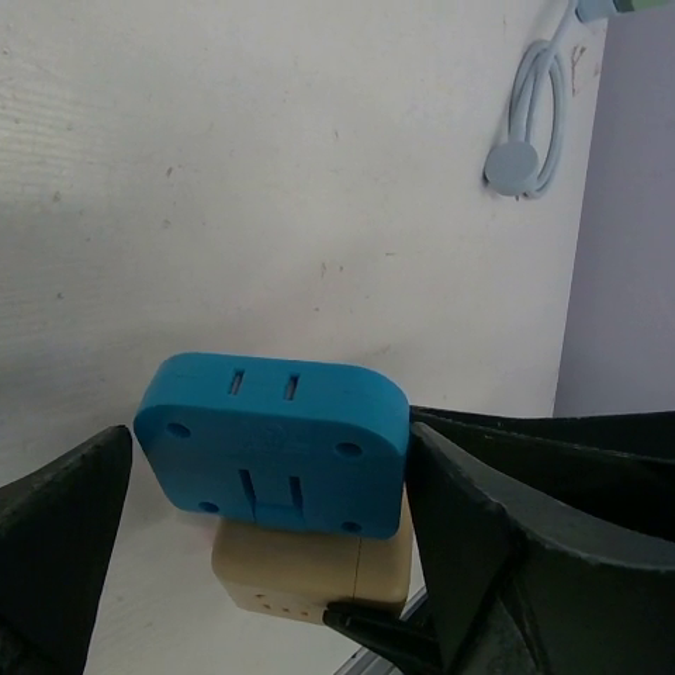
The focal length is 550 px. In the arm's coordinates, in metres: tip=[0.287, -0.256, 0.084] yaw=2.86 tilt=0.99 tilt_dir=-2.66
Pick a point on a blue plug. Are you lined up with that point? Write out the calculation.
Blue plug: pixel (272, 443)
Spot straight below the gripper: (267, 432)
Offset right in the image ≈ -0.017 m
Offset up in the image ≈ 0.008 m
Image right, in the arm's axes = (cos(yaw), sin(yaw)) = (cos(2.86), sin(2.86)) = (-0.961, 0.278)
Image up, in the arm's axes = (-sin(yaw), cos(yaw)) = (-0.278, -0.961)
Move = offset right × image right + offset up × image up = -0.017 × (-0.961, 0.278) + 0.008 × (-0.278, -0.961) = (0.014, -0.012) m
New position = tip + move = (0.287, -0.256) + (0.014, -0.012) = (0.301, -0.268) m
Length of the move = √(0.014² + (-0.012)²) = 0.018 m
Lined up (within 0.02 m)? 0.018 < 0.02, so yes
